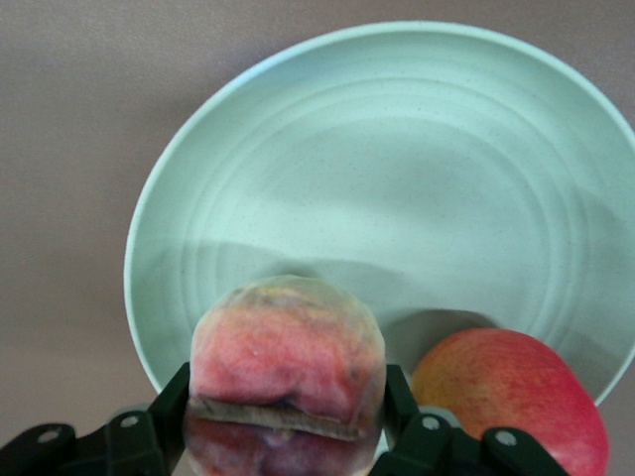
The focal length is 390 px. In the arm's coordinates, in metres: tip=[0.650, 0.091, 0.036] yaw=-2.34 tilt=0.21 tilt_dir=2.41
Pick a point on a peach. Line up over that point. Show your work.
Peach: at (288, 341)
Where the gripper would land: (297, 334)
Offset right in the image ≈ 0.001 m
Offset up in the image ≈ 0.040 m
Image right, in the arm's axes = (cos(yaw), sin(yaw)) = (cos(-2.34), sin(-2.34)) = (-0.696, -0.718)
Image up, in the arm's axes = (-sin(yaw), cos(yaw)) = (0.718, -0.696)
Move = offset right · image right + offset up · image up = 0.001 · (-0.696, -0.718) + 0.040 · (0.718, -0.696) = (0.028, -0.029) m
Target = tip + move = (0.650, 0.091) + (0.028, -0.029) = (0.678, 0.062) m
Length of the move = √(0.028² + (-0.029)²) = 0.040 m
Lined up already (within 0.02 m)? 0.040 ≥ 0.02, so no
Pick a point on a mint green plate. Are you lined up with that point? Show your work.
Mint green plate: at (433, 168)
Where the gripper would land: (297, 334)
Offset right in the image ≈ 0.061 m
Offset up in the image ≈ 0.085 m
Image right, in the arm's axes = (cos(yaw), sin(yaw)) = (cos(-2.34), sin(-2.34)) = (-0.696, -0.718)
Image up, in the arm's axes = (-sin(yaw), cos(yaw)) = (0.718, -0.696)
Move = offset right · image right + offset up · image up = 0.061 · (-0.696, -0.718) + 0.085 · (0.718, -0.696) = (0.019, -0.103) m
Target = tip + move = (0.650, 0.091) + (0.019, -0.103) = (0.669, -0.012) m
Length of the move = √(0.019² + (-0.103)²) = 0.105 m
Lined up (within 0.02 m)? 0.105 ≥ 0.02, so no
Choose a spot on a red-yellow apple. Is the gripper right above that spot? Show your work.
Red-yellow apple: at (497, 377)
Where the gripper would land: (297, 334)
Offset right in the image ≈ 0.084 m
Offset up in the image ≈ 0.005 m, ignoring height (the point only appears below the landing spot because of the viewpoint)
Image right, in the arm's axes = (cos(yaw), sin(yaw)) = (cos(-2.34), sin(-2.34)) = (-0.696, -0.718)
Image up, in the arm's axes = (-sin(yaw), cos(yaw)) = (0.718, -0.696)
Move = offset right · image right + offset up · image up = 0.084 · (-0.696, -0.718) + 0.005 · (0.718, -0.696) = (-0.055, -0.064) m
Target = tip + move = (0.650, 0.091) + (-0.055, -0.064) = (0.595, 0.027) m
Length of the move = √((-0.055)² + (-0.064)²) = 0.084 m
Lined up (within 0.02 m)? 0.084 ≥ 0.02, so no
